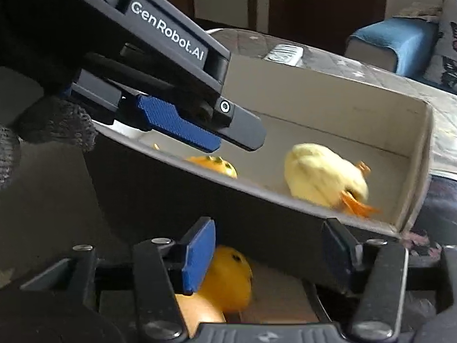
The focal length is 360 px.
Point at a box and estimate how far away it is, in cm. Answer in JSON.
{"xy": [151, 192], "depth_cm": 27.7}
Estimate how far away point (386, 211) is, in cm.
29.4
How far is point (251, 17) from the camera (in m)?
2.592
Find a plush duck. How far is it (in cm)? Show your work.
Pixel: (317, 175)
Endpoints: (285, 163), (368, 190)
Span in the image = sqrt((368 - 285)^2 + (190 - 163)^2) = 87 px
Real span ≈ 6.3 cm
Depth = focal length * real span / span in the image = 360 * 6.3 / 87 = 26.1 cm
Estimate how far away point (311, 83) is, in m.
0.379
